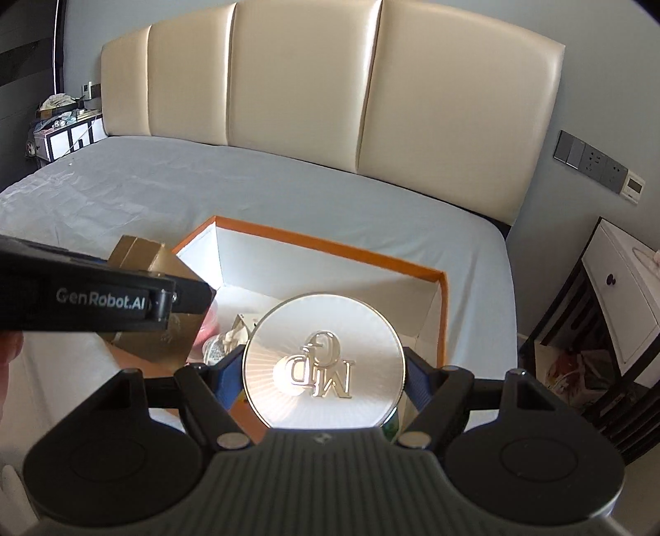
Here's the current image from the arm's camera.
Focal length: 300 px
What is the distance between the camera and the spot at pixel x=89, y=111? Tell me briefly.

118.1 cm, roughly.

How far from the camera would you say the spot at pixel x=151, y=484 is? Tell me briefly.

It's 3.9 cm away.

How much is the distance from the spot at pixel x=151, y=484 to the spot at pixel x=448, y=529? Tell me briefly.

5.0 cm or so.

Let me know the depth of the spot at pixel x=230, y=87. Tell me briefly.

That's 82.9 cm.

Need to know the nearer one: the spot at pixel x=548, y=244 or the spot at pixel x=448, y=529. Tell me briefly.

The spot at pixel x=448, y=529 is closer to the camera.

